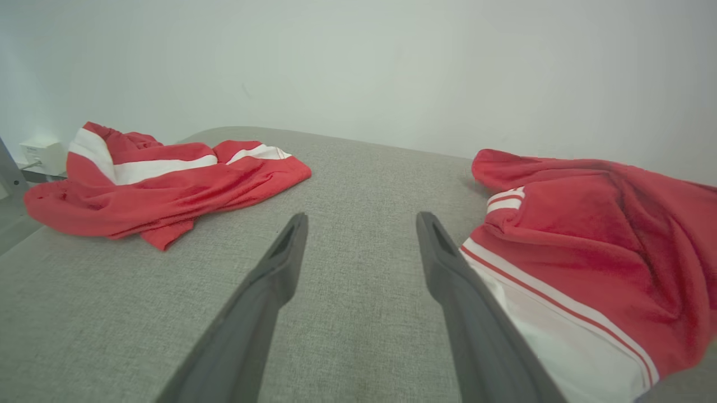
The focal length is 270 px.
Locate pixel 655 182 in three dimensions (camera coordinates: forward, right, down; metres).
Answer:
(0.218, 0.250, -0.028)

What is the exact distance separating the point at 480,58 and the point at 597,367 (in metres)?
0.548

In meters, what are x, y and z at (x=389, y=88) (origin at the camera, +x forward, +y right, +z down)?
(0.563, 0.059, -0.265)

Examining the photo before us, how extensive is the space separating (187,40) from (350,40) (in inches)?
13.60

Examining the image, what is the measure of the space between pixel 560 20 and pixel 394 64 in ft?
1.022

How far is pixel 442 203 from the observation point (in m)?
0.302

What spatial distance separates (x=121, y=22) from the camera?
0.531 meters

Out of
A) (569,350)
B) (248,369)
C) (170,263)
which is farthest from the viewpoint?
(170,263)

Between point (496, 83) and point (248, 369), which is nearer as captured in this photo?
point (248, 369)

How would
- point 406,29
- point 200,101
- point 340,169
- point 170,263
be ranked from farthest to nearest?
point 200,101 → point 406,29 → point 340,169 → point 170,263

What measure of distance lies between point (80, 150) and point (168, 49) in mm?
462

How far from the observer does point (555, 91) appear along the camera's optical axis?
53.8 centimetres

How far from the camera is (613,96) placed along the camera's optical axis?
1.744 ft

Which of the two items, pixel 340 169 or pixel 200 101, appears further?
pixel 200 101

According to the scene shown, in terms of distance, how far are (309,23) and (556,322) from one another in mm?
604

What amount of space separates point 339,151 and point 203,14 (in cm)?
43.5

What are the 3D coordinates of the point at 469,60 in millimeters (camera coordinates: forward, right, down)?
(524, 214, -305)

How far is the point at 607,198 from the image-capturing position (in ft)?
0.735

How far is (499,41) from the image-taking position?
1.649 feet

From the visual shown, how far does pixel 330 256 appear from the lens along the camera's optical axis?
0.743ft

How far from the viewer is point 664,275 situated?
20.9 cm

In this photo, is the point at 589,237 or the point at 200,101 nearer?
the point at 589,237

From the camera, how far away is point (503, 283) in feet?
0.679
